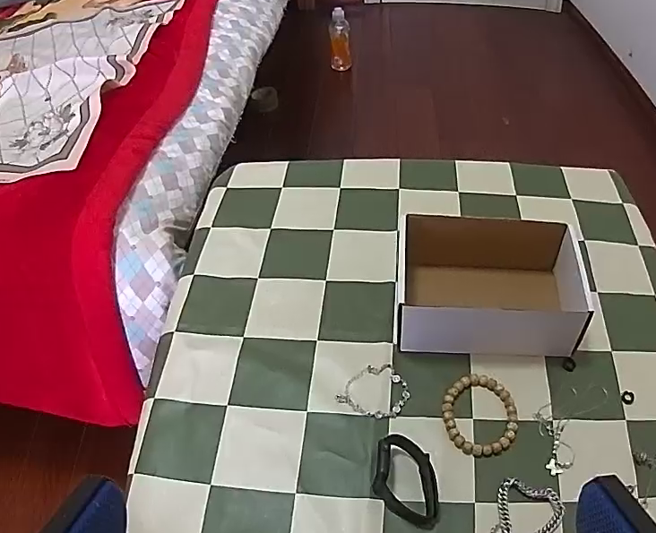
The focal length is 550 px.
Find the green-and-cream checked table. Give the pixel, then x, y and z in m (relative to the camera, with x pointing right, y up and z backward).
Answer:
(255, 518), at (-0.062, -0.210, -0.424)

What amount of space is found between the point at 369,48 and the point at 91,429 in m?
1.69

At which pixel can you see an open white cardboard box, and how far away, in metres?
(493, 330), 0.497 metres

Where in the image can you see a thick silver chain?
(526, 515)

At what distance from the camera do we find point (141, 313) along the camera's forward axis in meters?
0.65

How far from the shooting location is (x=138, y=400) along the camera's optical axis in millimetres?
734

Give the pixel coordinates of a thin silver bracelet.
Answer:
(374,392)

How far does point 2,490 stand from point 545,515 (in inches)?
39.04

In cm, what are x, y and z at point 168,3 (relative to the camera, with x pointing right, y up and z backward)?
(-39.0, 64.9, -119.4)

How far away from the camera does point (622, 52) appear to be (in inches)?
69.39

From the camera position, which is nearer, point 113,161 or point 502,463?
point 502,463

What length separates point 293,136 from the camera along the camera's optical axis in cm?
161.8

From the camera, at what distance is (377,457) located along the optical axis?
1.471 feet

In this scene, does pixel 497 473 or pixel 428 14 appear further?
pixel 428 14

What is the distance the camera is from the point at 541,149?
152.7 cm

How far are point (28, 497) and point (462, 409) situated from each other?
0.86m

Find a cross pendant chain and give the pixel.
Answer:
[557,442]

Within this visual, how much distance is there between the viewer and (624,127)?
1617 mm

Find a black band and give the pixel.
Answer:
(408, 479)

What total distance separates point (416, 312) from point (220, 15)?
951 mm

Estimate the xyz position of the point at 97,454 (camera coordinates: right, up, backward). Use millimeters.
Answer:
(-444, -349, -937)

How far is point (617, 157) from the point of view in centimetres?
149.6
